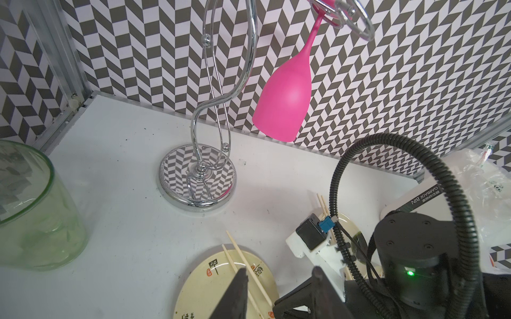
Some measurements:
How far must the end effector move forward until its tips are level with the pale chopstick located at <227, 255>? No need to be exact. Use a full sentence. Only counting the approach direction, the pale chopstick located at <227, 255> is forward of the fingertip plane by 15 cm.
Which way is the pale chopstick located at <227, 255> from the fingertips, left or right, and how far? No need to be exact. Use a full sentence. The horizontal offset in the image from the tool tip to the pale chopstick located at <227, 255> is 7 cm to the left.
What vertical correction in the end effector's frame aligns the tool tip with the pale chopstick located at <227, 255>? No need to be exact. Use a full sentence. The up/down offset of the pale chopstick located at <227, 255> from the tool axis, in the gripper's frame, is 17 cm down.
